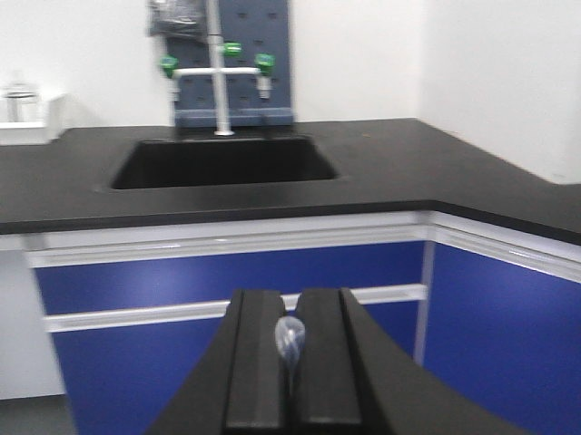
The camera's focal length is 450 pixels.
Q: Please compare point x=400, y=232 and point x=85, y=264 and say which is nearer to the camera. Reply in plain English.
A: Point x=85, y=264, I think.
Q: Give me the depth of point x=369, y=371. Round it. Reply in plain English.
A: I'd estimate 8 centimeters.
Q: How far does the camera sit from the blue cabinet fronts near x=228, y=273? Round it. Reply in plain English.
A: Roughly 91 centimeters from the viewpoint.
